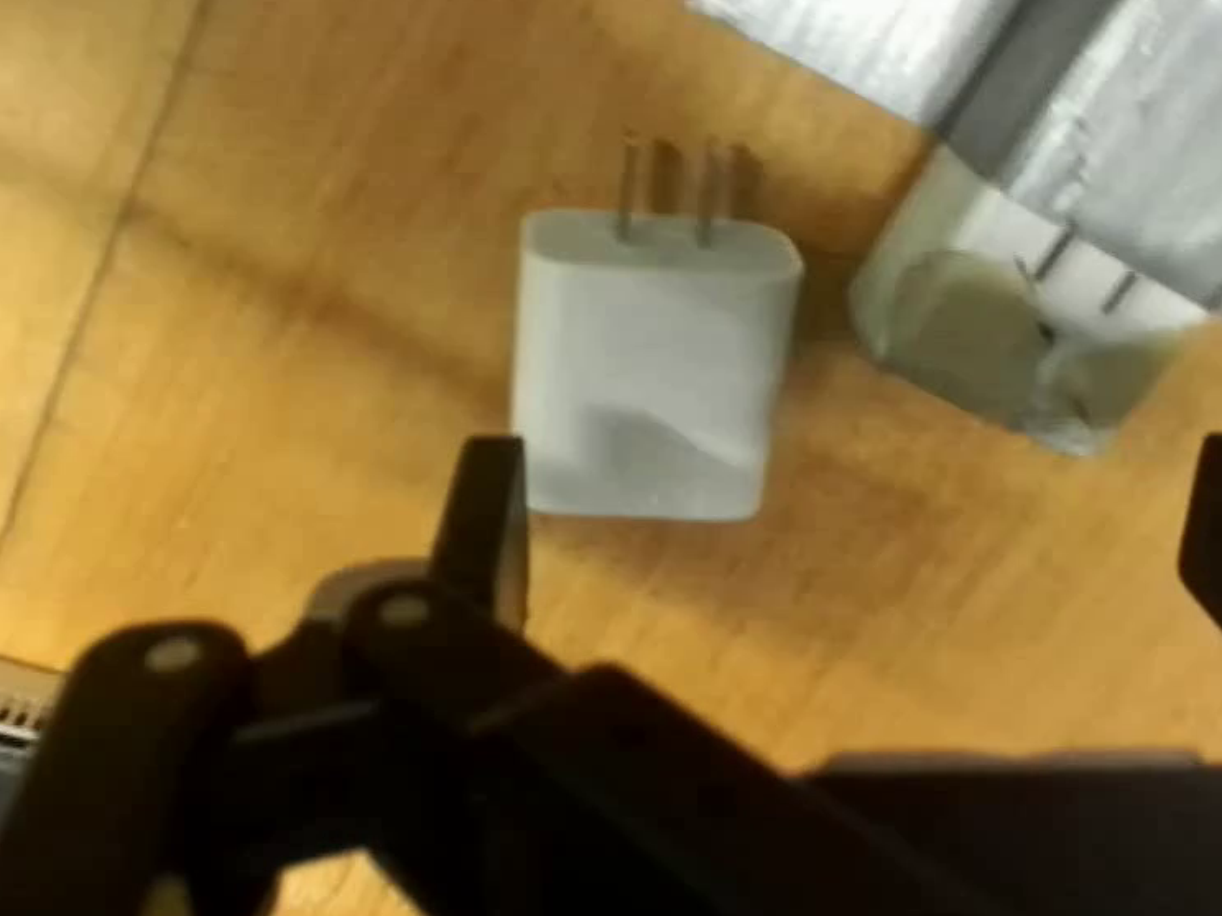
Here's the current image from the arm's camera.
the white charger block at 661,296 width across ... 39 mm
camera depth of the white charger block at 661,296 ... 172 mm
